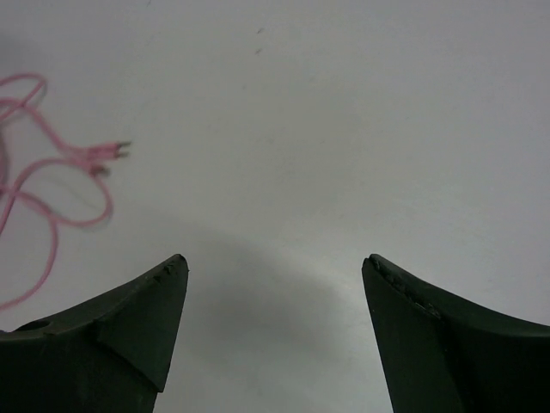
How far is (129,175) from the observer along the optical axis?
14.24 inches

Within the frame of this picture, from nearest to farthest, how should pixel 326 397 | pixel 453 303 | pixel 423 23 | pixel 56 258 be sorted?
pixel 453 303 < pixel 326 397 < pixel 56 258 < pixel 423 23

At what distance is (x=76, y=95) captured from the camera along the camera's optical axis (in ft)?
1.286

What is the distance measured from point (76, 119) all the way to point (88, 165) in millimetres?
61

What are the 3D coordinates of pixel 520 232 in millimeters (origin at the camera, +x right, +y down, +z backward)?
(234, 23, -317)

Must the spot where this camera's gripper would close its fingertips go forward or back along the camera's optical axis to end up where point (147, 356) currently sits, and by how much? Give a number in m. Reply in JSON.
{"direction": "back", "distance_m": 0.047}

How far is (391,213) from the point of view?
330mm

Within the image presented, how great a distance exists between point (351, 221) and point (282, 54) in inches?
8.06

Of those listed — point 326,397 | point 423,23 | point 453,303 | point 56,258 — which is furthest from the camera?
point 423,23

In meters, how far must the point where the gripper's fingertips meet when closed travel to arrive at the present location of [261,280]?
0.182

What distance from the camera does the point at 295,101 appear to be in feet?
1.203

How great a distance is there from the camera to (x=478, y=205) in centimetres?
32.5

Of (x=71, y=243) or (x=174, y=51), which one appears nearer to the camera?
(x=71, y=243)

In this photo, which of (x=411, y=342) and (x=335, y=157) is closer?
(x=411, y=342)

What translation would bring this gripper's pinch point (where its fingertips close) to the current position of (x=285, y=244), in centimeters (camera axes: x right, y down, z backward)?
(1.2, 1.2, -18.2)

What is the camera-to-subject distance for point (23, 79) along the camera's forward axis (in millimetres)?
403

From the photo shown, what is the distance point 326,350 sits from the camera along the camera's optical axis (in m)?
0.306

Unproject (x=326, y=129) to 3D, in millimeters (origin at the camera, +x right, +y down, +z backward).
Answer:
(55, -83, -356)

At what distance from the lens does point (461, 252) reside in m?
0.316

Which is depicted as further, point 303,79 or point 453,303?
point 303,79

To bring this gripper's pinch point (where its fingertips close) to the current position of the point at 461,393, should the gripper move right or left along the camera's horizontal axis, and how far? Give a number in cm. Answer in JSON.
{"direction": "right", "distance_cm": 4.1}

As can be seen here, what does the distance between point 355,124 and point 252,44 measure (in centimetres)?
15.3

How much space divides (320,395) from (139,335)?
25.2cm

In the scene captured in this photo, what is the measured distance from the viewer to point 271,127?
0.362 meters

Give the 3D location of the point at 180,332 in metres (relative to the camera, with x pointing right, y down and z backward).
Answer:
(-0.089, 0.118, -0.319)

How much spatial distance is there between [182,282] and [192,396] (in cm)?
22.0

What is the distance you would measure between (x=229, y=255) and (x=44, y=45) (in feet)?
1.150
